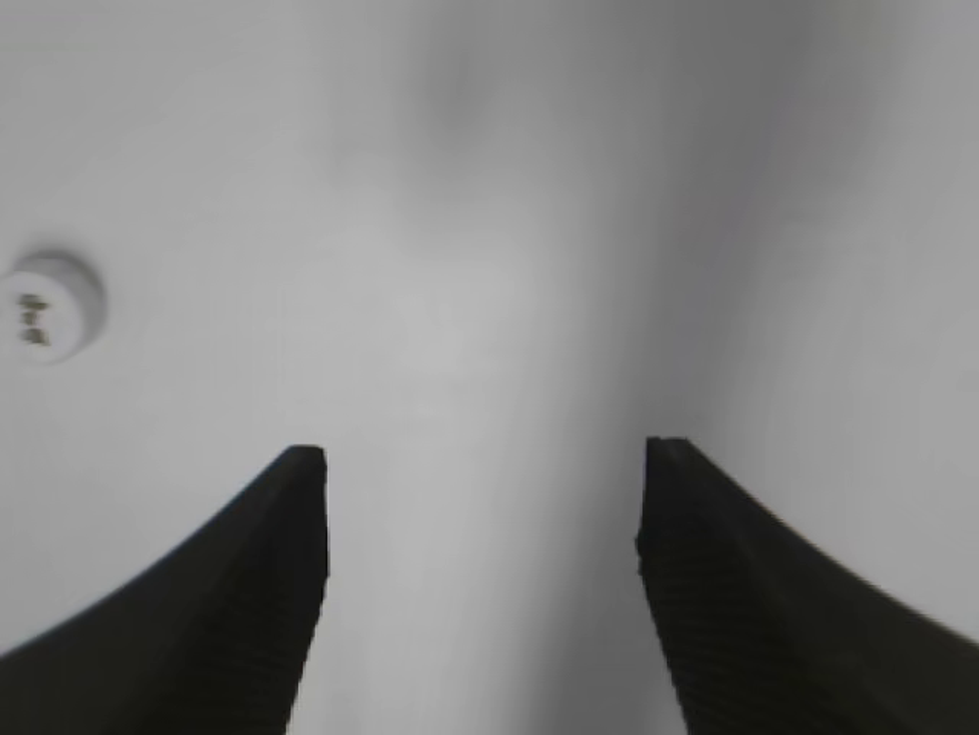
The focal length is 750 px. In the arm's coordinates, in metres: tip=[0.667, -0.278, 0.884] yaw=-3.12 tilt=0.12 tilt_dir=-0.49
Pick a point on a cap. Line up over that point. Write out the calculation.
Cap: at (55, 311)
Where the gripper would land: (514, 299)
Gap right in the image ≈ -0.134 m
Gap up in the image ≈ -0.005 m
Image right, in the arm's axes = (cos(yaw), sin(yaw)) = (cos(-3.12), sin(-3.12)) = (-1.000, -0.022)
Image up, in the arm's axes = (-sin(yaw), cos(yaw)) = (0.022, -1.000)
Move = gap right × image right + gap up × image up = -0.134 × (-1.000, -0.022) + (-0.005) × (0.022, -1.000) = (0.134, 0.008) m
Goal = tip + move = (0.667, -0.278) + (0.134, 0.008) = (0.801, -0.270) m
Distance to move = √(0.134² + 0.008²) = 0.134 m
Lined up before the move (within 0.02 m)? 0.134 ≥ 0.02, so no
